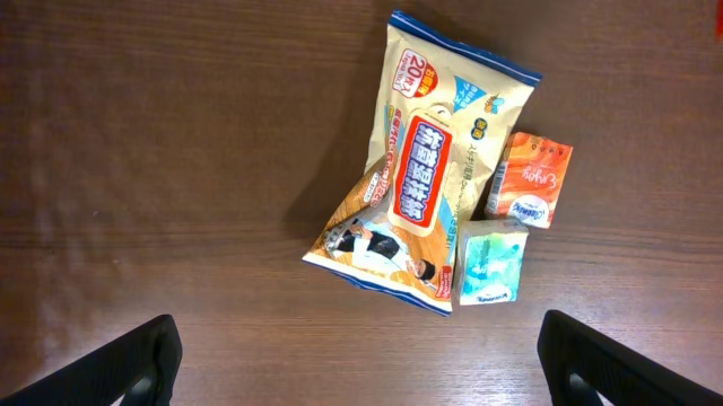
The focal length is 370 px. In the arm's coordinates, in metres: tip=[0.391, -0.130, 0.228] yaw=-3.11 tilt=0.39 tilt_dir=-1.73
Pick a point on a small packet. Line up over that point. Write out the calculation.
Small packet: at (536, 158)
Going straight down, the gripper lands at: (341, 228)
Error right in the picture ≈ 0.166 m
Error up in the picture ≈ 0.059 m
Picture right, in the arm's axes = (cos(yaw), sin(yaw)) = (cos(-3.11), sin(-3.11)) = (-1.000, -0.032)
Picture up, in the arm's axes = (-sin(yaw), cos(yaw)) = (0.032, -1.000)
Move = error right × picture right + error up × picture up = 0.166 × (-1.000, -0.032) + 0.059 × (0.032, -1.000) = (-0.164, -0.064) m
Target = tip + move = (0.391, -0.130) + (-0.164, -0.064) = (0.227, -0.194) m
Distance to move = √((-0.164)² + (-0.064)²) = 0.176 m
Lined up before the move (within 0.02 m)? 0.176 ≥ 0.02, so no
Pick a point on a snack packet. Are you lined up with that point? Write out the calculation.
Snack packet: at (455, 91)
Going straight down, the gripper lands at: (341, 228)
Error right in the picture ≈ 0.093 m
Error up in the picture ≈ 0.112 m
Picture right, in the arm's axes = (cos(yaw), sin(yaw)) = (cos(-3.11), sin(-3.11)) = (-1.000, -0.032)
Picture up, in the arm's axes = (-sin(yaw), cos(yaw)) = (0.032, -1.000)
Move = error right × picture right + error up × picture up = 0.093 × (-1.000, -0.032) + 0.112 × (0.032, -1.000) = (-0.089, -0.115) m
Target = tip + move = (0.391, -0.130) + (-0.089, -0.115) = (0.302, -0.245) m
Distance to move = √((-0.089)² + (-0.115)²) = 0.145 m
Lined up (within 0.02 m)? 0.145 ≥ 0.02, so no
